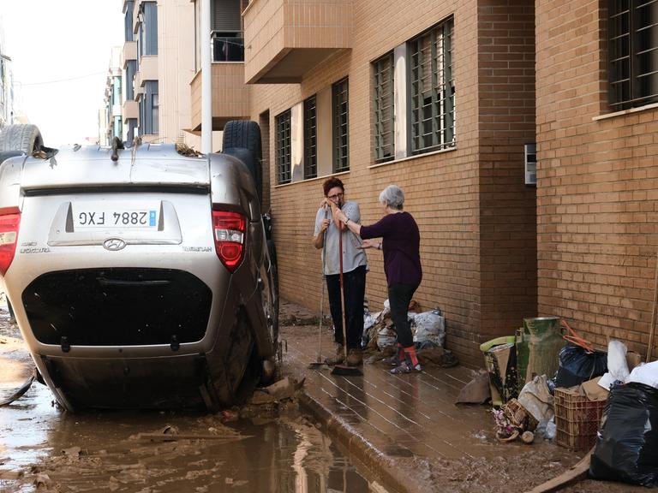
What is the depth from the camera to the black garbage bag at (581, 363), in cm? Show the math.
Edge pixels: (557, 370), (607, 370)
Physical size across the view ≈ 32.9 cm
Size in the image = 607 - 557 = 50 px
Focal length ≈ 1010 px
Depth = focal length · physical size / size in the image = 1010 · 32.9 / 50 = 664.6 cm
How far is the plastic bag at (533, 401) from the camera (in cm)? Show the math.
Edge pixels: (525, 383), (552, 418)
Physical size across the view ≈ 29.3 cm
Size in the image = √((552 - 525)² + (418 - 383)²) = 44 px
Depth = focal length · physical size / size in the image = 1010 · 29.3 / 44 = 672.6 cm
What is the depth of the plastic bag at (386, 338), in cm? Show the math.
Edge pixels: (386, 326), (386, 348)
Physical size across the view ≈ 23.4 cm
Size in the image = 348 - 326 = 22 px
Depth = focal length · physical size / size in the image = 1010 · 23.4 / 22 = 1074.3 cm
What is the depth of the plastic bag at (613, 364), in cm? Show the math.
Edge pixels: (620, 341), (607, 390)
Physical size across the view ≈ 31.5 cm
Size in the image = √((620 - 607)² + (390 - 341)²) = 51 px
Depth = focal length · physical size / size in the image = 1010 · 31.5 / 51 = 623.8 cm
